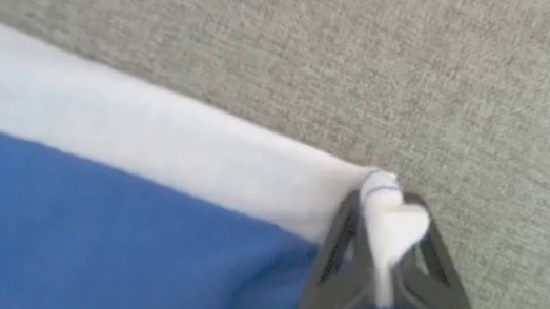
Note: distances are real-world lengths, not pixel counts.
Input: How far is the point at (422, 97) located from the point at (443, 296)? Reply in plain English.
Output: Approximately 0.042 metres.
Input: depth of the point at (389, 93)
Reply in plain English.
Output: About 0.101 metres from the camera.
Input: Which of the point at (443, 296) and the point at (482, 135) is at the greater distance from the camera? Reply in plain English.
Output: The point at (482, 135) sits farther back.
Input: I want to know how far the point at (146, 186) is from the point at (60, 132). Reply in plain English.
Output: Best guess: 0.018 metres.
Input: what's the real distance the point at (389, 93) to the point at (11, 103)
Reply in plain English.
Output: Best guess: 0.069 metres.
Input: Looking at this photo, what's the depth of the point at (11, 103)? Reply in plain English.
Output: The point at (11, 103) sits about 0.101 metres away.
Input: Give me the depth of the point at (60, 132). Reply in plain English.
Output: Looks like 0.101 metres.
